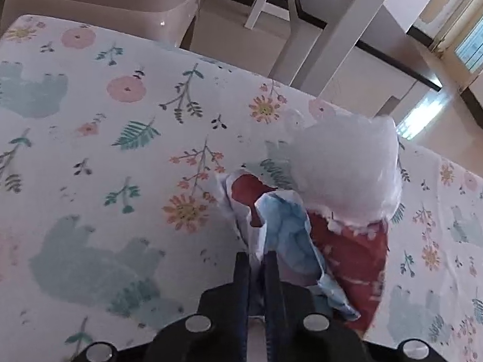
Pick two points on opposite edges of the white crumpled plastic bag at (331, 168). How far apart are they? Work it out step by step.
True size ≈ 5.5 cm
Opposite edges: (290, 171), (398, 165)
Size in the image = √((398 - 290)² + (171 - 165)²) = 108 px
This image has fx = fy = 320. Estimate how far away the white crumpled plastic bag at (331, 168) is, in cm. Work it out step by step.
Depth = focal length · true size / size in the image = 320 · 5.5 / 108 = 16.3 cm
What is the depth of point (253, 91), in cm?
21.0
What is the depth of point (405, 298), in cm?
17.5
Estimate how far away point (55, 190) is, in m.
0.129
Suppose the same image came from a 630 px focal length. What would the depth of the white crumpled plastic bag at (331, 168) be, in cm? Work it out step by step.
Depth = focal length · true size / size in the image = 630 · 5.5 / 108 = 32.1 cm
